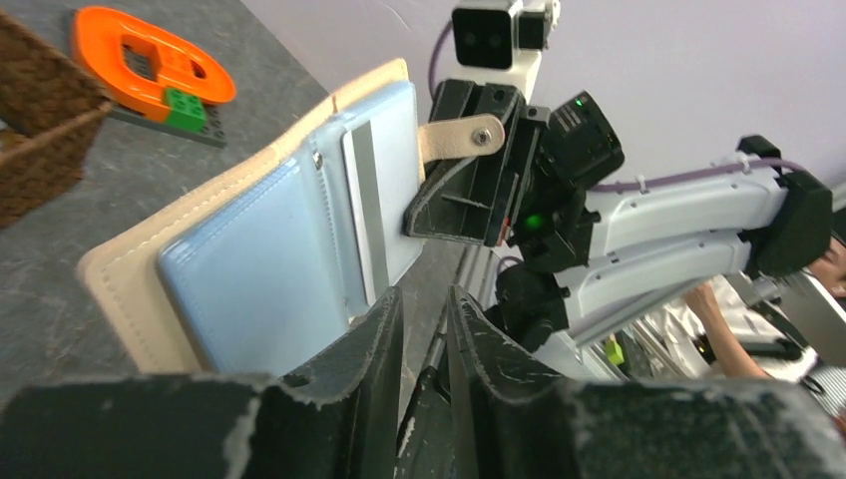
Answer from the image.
Where, left or right, would the beige cover located at (116, 268) be in a left-right mirrored copy of the picture?
right
To push the beige cover located at (116, 268) off the farther of the photo's left and right edges, which side of it do I poke, right or left?
left
